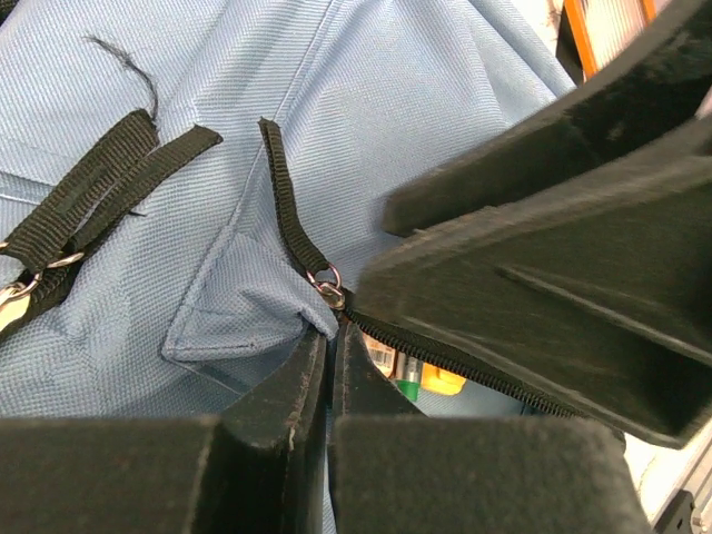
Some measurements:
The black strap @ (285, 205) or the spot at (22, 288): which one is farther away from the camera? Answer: The farther one is the black strap @ (285, 205).
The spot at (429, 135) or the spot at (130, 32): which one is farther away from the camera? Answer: The farther one is the spot at (429, 135).
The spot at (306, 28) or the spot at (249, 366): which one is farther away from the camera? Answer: The farther one is the spot at (306, 28).
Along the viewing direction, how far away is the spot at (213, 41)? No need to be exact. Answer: Depth: 15 centimetres.
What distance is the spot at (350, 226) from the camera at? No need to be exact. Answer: The spot at (350, 226) sits about 16 centimetres away.
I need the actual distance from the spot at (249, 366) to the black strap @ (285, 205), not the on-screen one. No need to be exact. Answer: It comes to 5 centimetres.
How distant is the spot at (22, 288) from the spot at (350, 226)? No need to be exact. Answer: That's roughly 9 centimetres.
